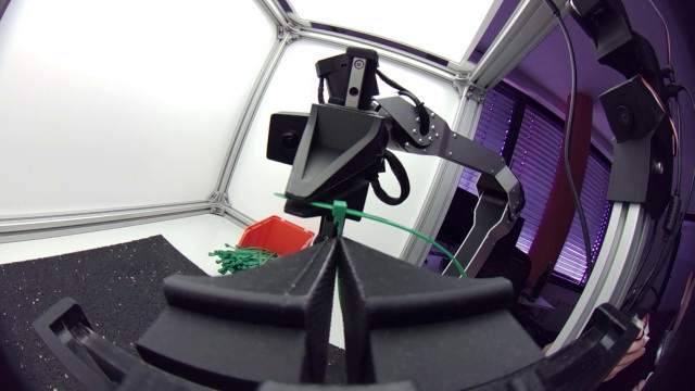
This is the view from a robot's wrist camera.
point (x=321, y=51) z-depth: 834 mm
point (x=254, y=19) rearward offset from point (x=450, y=35): 127 mm
point (x=419, y=247) farther than point (x=198, y=256) by: 194 mm
estimated depth of point (x=222, y=166): 869 mm
